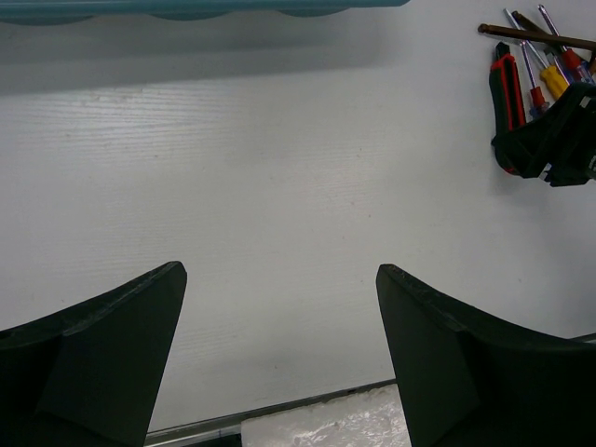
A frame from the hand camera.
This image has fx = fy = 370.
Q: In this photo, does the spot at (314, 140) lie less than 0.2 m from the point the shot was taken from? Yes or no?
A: no
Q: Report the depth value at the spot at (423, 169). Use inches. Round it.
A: 17
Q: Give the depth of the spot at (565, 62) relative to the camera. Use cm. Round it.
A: 46
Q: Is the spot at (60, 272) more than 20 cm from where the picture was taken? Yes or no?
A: yes
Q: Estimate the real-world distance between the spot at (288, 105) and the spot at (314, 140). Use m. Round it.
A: 0.04
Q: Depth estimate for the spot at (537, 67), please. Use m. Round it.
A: 0.46
